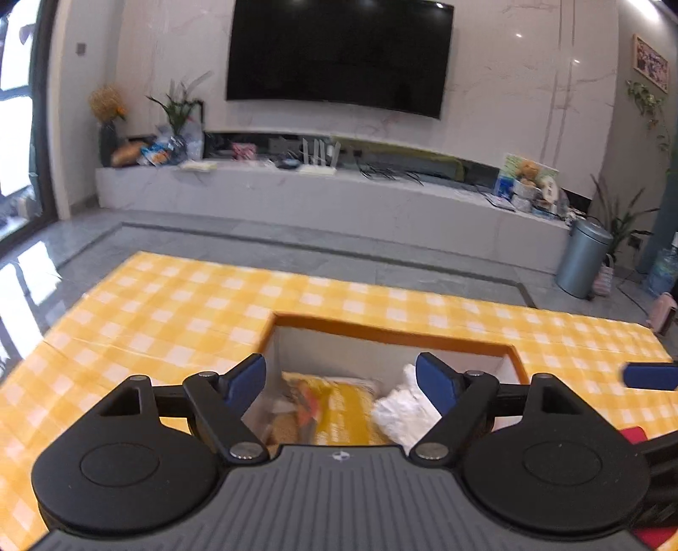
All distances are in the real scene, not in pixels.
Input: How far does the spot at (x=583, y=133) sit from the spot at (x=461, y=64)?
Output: It's about 0.85 meters.
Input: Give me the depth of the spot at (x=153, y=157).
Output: The camera is 1.54 meters from the spot at (x=153, y=157).
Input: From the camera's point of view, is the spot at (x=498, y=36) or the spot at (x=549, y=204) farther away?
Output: The farther one is the spot at (x=549, y=204).
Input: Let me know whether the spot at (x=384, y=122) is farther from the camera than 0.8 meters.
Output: yes
